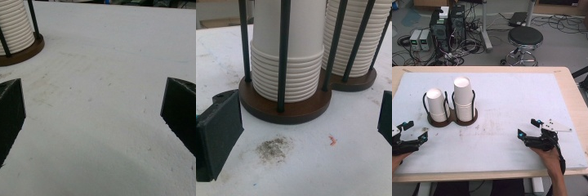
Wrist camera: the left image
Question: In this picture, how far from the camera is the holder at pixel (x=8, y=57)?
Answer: Looking through the camera, the holder at pixel (x=8, y=57) is about 247 mm away.

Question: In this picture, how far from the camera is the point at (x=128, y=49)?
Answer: Looking through the camera, the point at (x=128, y=49) is about 260 mm away.

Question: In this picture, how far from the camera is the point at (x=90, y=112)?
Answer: Looking through the camera, the point at (x=90, y=112) is about 169 mm away.

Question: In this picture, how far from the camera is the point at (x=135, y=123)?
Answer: Looking through the camera, the point at (x=135, y=123) is about 157 mm away.

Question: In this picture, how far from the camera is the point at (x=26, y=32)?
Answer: Looking through the camera, the point at (x=26, y=32) is about 265 mm away.

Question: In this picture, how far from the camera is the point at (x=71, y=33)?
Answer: Looking through the camera, the point at (x=71, y=33) is about 326 mm away.

